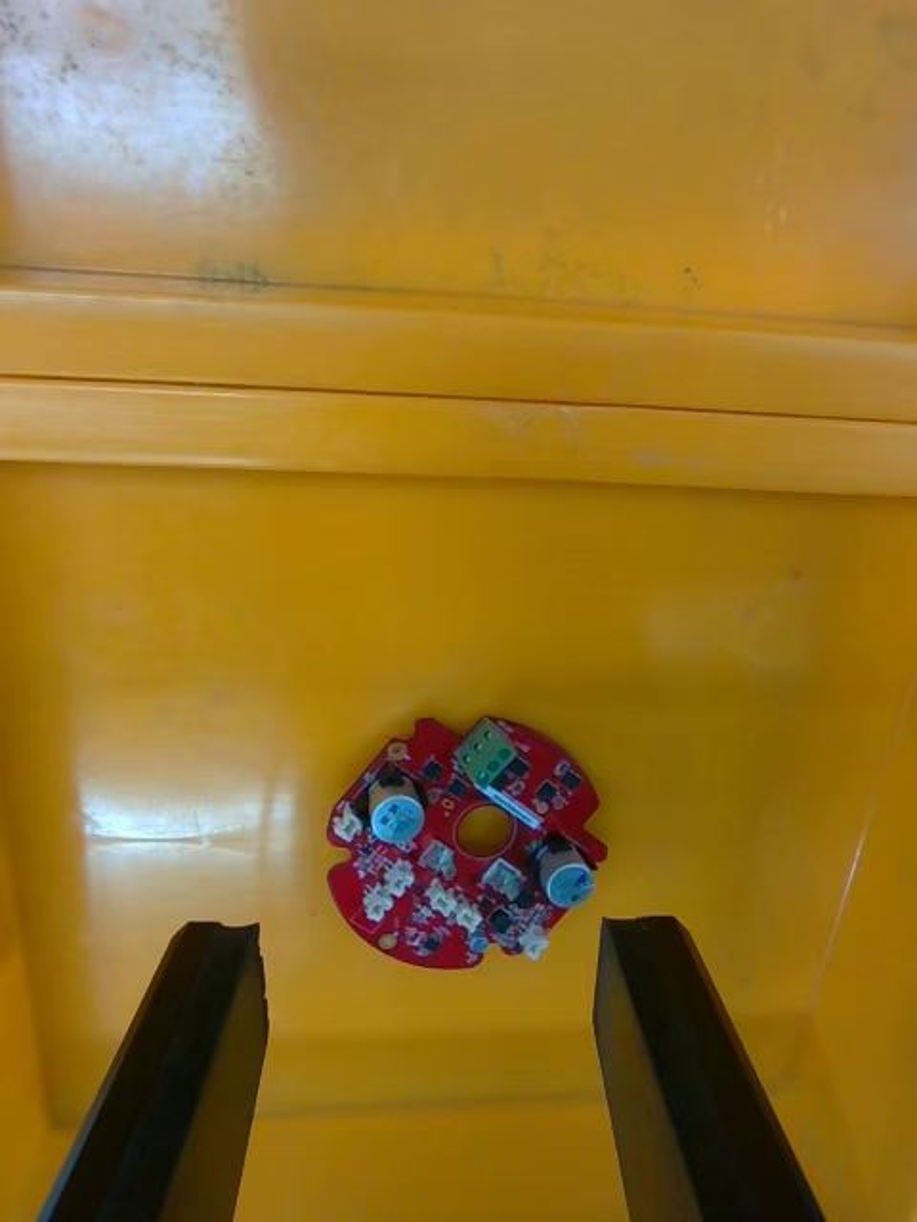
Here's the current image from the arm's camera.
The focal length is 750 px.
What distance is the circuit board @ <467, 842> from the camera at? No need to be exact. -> About 25 cm from the camera.
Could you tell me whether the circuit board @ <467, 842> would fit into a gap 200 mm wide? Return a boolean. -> True
